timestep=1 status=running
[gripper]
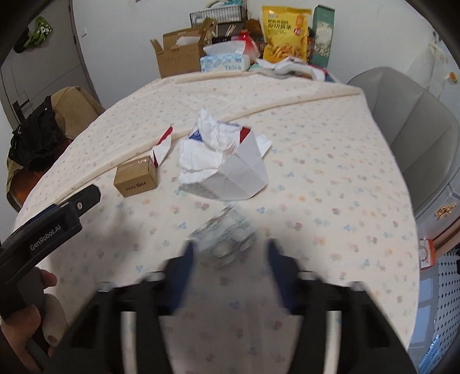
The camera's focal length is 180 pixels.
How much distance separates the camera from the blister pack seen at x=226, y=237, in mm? 123 mm
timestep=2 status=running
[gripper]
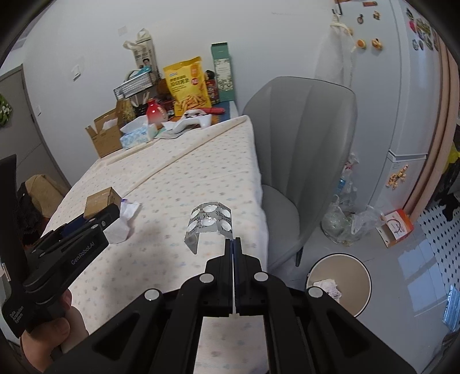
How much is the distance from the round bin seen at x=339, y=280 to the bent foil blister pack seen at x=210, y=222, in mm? 712 mm
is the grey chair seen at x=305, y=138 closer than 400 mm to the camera Nope
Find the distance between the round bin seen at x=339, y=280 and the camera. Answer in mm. 563 mm
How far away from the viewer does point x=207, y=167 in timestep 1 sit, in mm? 168 mm
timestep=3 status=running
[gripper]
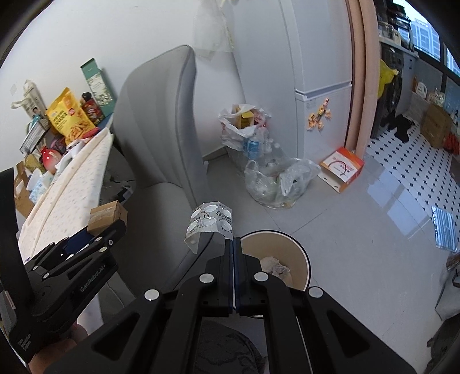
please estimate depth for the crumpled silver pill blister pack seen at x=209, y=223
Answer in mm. 131 mm
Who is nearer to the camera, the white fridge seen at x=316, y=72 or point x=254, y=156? The white fridge seen at x=316, y=72
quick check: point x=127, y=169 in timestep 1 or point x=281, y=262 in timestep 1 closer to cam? Point x=281, y=262 in timestep 1
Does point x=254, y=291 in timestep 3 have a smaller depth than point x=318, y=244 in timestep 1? Yep
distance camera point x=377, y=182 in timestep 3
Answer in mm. 893 mm
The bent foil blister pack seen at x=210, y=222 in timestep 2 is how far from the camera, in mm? 132 mm
